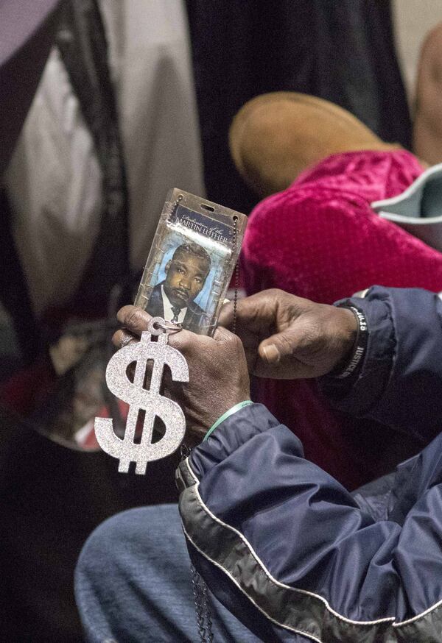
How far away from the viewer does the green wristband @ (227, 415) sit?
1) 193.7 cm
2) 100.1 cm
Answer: 2)
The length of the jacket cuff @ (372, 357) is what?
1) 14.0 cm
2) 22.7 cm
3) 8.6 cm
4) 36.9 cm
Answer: 1)
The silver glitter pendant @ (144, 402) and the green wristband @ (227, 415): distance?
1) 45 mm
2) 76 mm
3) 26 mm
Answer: 2)
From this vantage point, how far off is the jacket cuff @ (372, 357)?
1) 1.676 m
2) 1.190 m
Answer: 2)
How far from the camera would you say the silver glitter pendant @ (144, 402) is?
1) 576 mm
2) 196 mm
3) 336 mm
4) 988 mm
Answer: 4)
